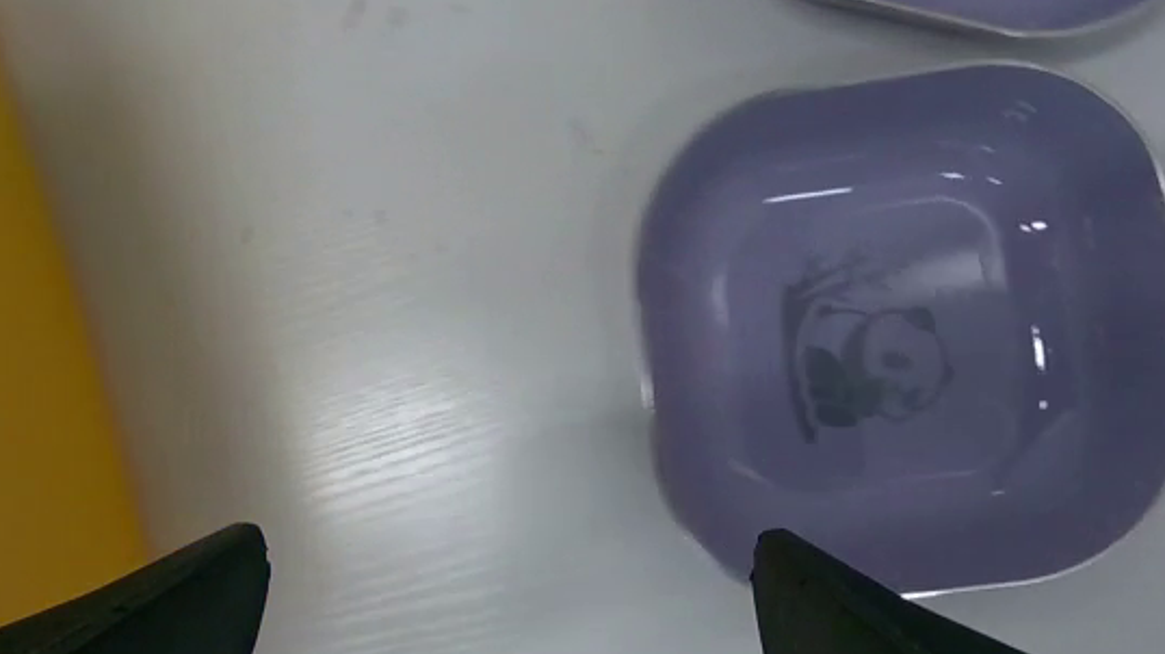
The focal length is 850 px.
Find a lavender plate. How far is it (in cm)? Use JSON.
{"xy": [912, 304], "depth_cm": 26.4}
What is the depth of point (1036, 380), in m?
0.261
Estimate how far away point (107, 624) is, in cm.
9.6
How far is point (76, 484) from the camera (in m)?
0.250
